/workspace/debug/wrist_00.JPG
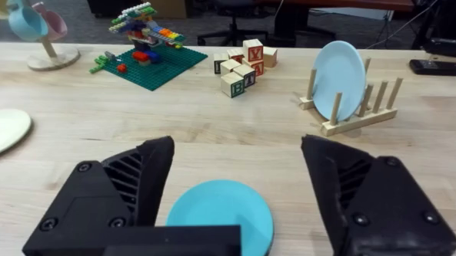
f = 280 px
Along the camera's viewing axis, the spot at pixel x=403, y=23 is 2801 millimeters out.
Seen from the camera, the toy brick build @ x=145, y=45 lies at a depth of 587 millimeters.
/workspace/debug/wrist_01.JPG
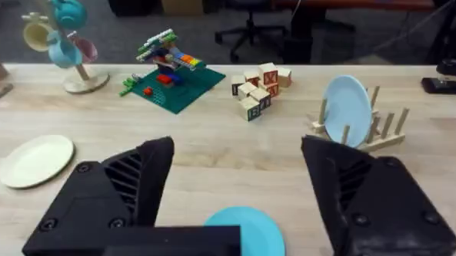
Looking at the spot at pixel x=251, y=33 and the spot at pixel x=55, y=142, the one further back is the spot at pixel x=251, y=33.
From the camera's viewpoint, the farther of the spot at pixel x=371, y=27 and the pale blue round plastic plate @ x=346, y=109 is the spot at pixel x=371, y=27.
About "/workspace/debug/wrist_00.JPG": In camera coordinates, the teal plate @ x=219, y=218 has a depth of 309 millimeters.
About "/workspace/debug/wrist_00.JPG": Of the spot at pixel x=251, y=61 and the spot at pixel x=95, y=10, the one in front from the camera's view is the spot at pixel x=251, y=61.
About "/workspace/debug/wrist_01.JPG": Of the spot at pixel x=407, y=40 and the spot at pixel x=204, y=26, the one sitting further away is the spot at pixel x=204, y=26.
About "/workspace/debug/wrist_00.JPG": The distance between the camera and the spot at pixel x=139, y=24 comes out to 542 millimeters.
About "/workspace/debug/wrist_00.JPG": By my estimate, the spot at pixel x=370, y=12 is 3050 millimeters from the camera.
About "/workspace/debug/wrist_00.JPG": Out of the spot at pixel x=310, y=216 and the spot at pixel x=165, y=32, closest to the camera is the spot at pixel x=310, y=216.
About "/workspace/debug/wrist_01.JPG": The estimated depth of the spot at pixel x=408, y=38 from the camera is 2441 millimeters.
